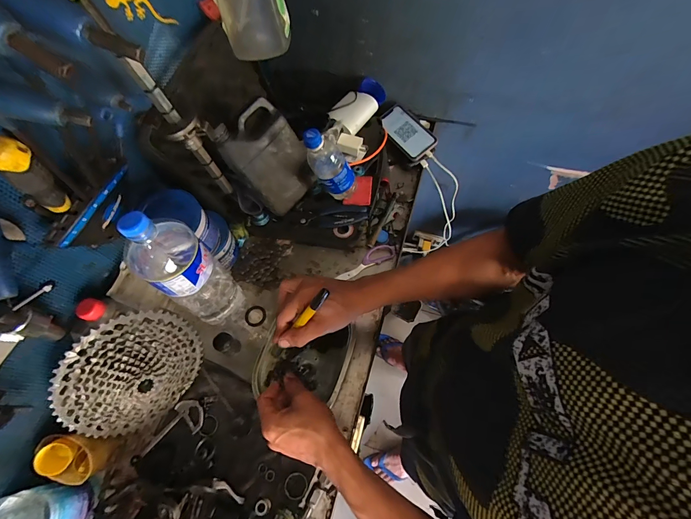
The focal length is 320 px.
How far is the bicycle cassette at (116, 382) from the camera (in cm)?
49.0
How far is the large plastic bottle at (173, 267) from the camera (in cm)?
50.1
